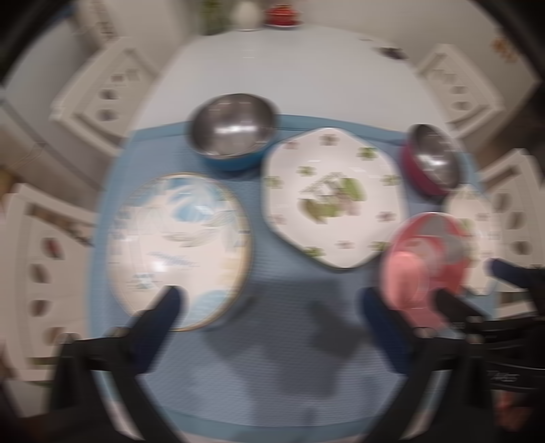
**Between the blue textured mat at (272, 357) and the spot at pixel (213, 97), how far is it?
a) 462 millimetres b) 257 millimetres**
a

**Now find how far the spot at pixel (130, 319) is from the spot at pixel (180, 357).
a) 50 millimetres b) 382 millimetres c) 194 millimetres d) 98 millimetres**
d

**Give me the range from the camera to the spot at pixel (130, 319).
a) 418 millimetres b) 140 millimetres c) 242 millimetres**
c

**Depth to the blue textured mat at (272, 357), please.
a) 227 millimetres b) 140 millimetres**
a

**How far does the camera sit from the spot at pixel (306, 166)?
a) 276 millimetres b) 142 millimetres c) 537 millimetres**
a

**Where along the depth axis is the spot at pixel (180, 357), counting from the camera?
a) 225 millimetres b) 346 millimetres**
a

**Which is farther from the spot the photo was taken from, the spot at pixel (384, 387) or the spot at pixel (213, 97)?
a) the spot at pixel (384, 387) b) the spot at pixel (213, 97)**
b

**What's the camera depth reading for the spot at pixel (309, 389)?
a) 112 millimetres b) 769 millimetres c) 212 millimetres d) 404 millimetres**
c

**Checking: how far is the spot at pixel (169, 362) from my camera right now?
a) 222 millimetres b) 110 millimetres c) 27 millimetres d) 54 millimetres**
a

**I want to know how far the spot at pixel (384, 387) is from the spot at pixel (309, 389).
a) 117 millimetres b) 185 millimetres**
a

